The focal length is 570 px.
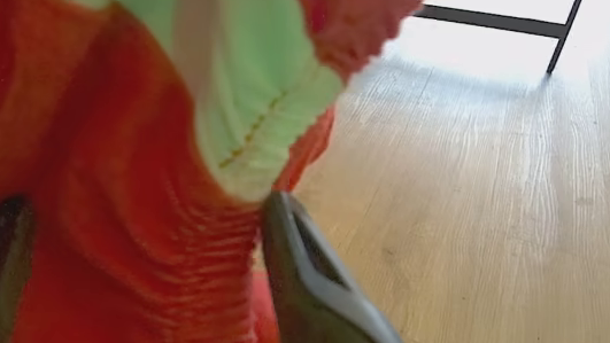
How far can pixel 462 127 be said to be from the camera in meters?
1.320

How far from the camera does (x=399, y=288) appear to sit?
0.880 metres

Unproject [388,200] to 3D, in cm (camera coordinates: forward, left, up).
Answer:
(105.9, -13.4, -4.7)

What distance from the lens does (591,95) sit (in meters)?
1.533

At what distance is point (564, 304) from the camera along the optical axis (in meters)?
0.912

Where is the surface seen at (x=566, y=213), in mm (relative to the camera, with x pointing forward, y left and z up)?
(1098, -417, -66)

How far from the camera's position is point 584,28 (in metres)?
1.972

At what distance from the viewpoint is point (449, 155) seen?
121.1cm

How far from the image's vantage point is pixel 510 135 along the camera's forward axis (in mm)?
1311

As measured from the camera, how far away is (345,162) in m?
1.134

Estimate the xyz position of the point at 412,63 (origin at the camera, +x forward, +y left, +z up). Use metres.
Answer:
(1.578, -0.267, 0.281)

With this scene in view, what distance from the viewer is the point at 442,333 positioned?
82.1 cm
